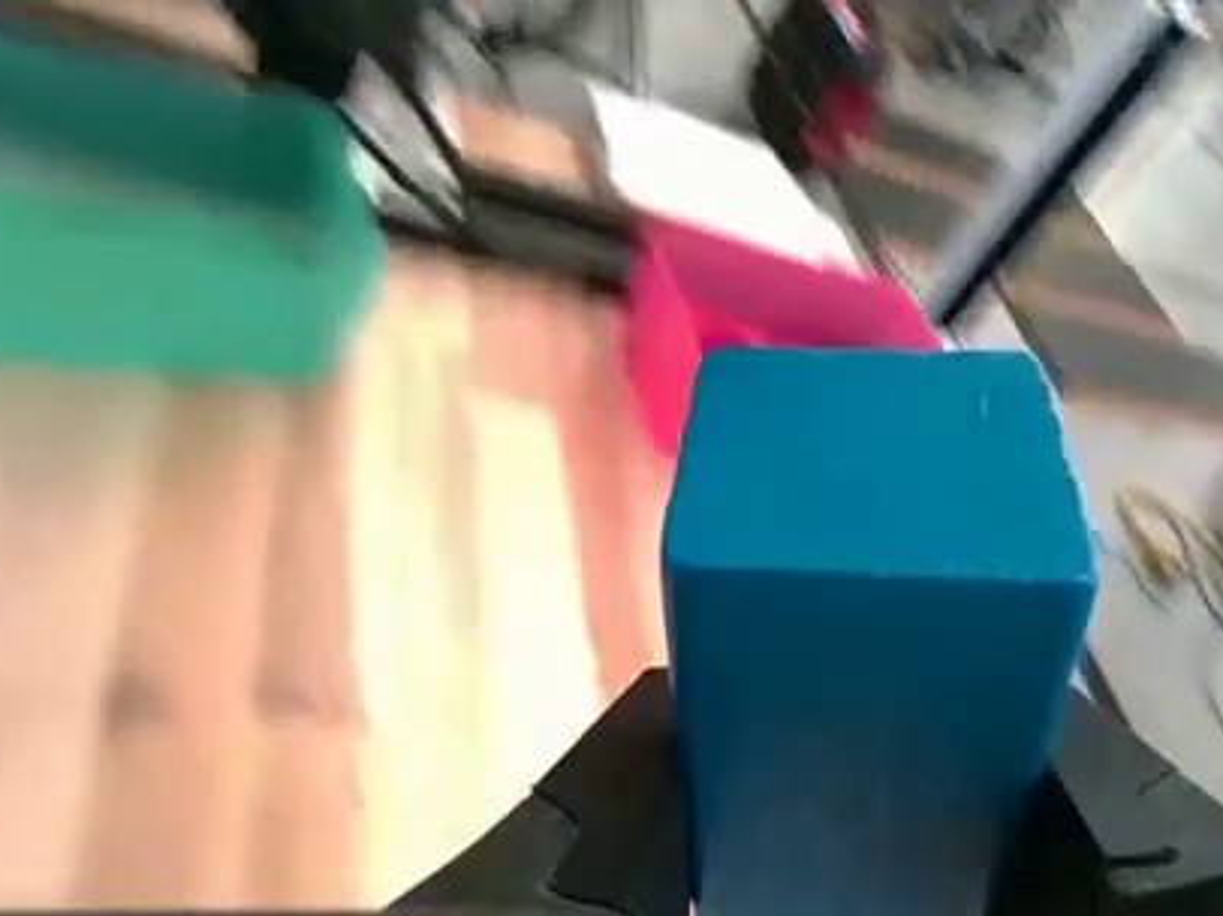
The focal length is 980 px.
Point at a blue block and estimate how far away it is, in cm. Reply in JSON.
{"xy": [875, 522], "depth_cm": 7.1}
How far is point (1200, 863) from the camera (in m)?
0.064
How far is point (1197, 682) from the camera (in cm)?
218.6
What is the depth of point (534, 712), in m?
0.382
